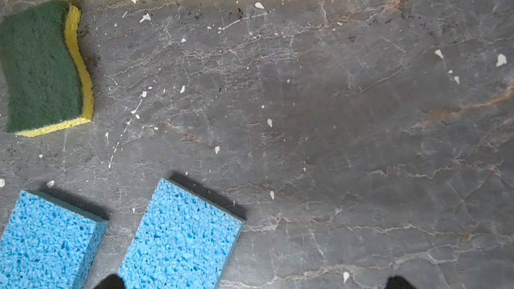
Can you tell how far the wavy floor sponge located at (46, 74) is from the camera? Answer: around 9.6 inches
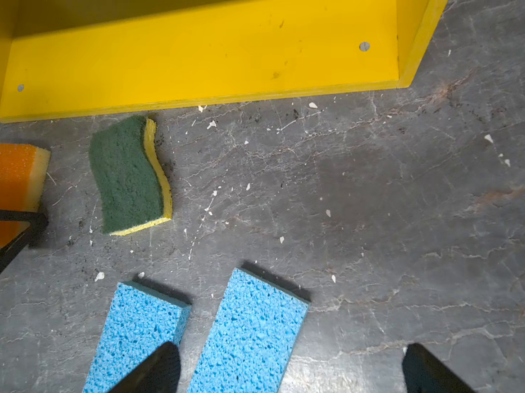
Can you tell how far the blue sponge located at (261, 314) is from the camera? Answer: around 8.4 inches
